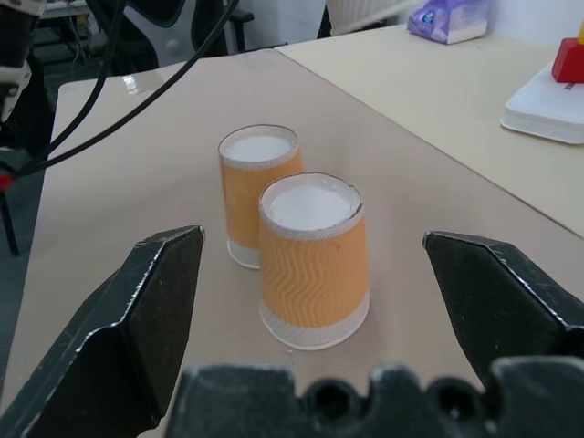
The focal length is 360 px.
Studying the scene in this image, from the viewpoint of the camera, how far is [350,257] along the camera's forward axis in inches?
7.03

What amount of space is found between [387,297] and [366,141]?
0.728 feet

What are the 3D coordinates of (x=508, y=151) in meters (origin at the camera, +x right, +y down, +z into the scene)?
(0.238, -0.065, 0.376)

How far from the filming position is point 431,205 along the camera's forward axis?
1.021 ft

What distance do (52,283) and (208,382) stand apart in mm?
272

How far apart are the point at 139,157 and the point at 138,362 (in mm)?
383

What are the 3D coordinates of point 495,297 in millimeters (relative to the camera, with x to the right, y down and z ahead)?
(42, 17, 71)

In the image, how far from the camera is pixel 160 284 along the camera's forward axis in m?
0.069

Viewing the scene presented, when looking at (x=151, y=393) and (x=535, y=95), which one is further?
(x=535, y=95)

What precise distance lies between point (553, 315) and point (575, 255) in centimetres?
26.1

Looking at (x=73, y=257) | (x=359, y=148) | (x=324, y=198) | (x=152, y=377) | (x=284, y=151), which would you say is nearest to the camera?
(x=152, y=377)

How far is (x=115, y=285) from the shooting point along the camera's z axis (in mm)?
64

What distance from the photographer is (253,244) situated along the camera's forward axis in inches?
9.76

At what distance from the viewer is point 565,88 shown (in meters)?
0.425

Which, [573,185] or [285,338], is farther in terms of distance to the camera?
[573,185]

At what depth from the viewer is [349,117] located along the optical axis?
466mm

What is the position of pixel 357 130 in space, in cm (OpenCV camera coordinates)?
(8.8, -9.9, 43.3)

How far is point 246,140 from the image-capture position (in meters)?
0.241

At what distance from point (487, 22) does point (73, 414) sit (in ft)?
3.010

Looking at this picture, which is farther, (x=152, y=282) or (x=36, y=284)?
(x=36, y=284)

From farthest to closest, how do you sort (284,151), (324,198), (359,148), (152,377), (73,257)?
1. (359,148)
2. (73,257)
3. (284,151)
4. (324,198)
5. (152,377)

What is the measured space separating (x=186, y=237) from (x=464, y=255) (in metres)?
0.066

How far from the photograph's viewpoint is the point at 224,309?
0.777ft
